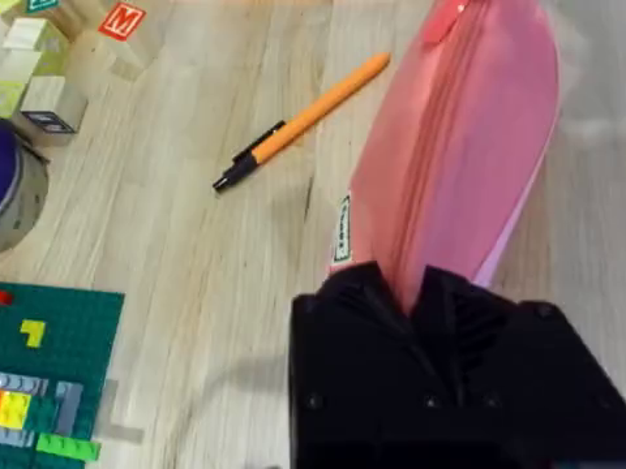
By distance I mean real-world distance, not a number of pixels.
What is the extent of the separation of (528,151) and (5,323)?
32.2 cm

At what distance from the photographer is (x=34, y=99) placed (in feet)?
1.070

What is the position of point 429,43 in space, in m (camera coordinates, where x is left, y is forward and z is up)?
(-0.048, 0.203, 0.079)

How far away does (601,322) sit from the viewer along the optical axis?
0.819 ft

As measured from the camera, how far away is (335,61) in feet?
1.082

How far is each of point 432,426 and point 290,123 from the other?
23.6 centimetres

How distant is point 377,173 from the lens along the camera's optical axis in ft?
0.665

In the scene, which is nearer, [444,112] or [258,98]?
[444,112]

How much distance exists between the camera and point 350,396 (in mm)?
125

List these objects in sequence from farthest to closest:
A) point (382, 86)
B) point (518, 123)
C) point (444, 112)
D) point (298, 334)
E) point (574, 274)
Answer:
point (382, 86) → point (574, 274) → point (518, 123) → point (444, 112) → point (298, 334)

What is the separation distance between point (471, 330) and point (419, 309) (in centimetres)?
2.0

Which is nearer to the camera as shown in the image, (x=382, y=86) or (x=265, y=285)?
(x=265, y=285)

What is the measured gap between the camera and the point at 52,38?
36.0cm

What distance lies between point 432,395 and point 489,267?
0.105m

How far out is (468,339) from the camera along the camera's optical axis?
15.9 centimetres

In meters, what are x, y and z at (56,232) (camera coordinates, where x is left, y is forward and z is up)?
(0.179, 0.321, 0.001)

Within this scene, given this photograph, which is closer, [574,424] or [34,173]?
[574,424]

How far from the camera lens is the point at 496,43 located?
8.08 inches

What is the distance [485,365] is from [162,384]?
7.78 inches

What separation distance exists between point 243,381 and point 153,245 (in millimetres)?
107

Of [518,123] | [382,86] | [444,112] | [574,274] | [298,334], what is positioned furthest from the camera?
[382,86]

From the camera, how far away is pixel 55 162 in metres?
0.342

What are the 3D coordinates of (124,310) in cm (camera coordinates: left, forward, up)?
(11.9, 29.3, -4.8)
